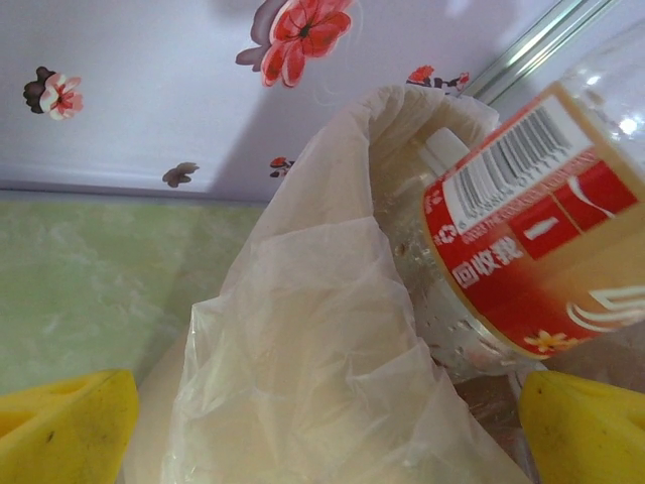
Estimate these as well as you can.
**Question:** Hey, which is nearer the camera, point x=104, y=266 or point x=404, y=133?
**Answer:** Point x=404, y=133

**Question:** Who's farther from the camera here, point x=14, y=226 or point x=249, y=226?
**Answer:** Point x=249, y=226

**Question:** Check: point x=398, y=170 nearer than 0.25 m to camera? (yes/no)
**Answer:** Yes

**Question:** Point x=190, y=49 or point x=351, y=55, farther from camera?
**Answer:** Point x=351, y=55

**Question:** What is the direct line distance between point x=404, y=133 and point x=14, y=226?
**Answer:** Roughly 0.319 m

**Question:** How far do you reckon point x=249, y=226 is from point x=104, y=266?
**Answer:** Roughly 0.176 m

**Question:** Any idea how far point x=190, y=49 is from point x=351, y=55?
**Answer:** Roughly 0.154 m

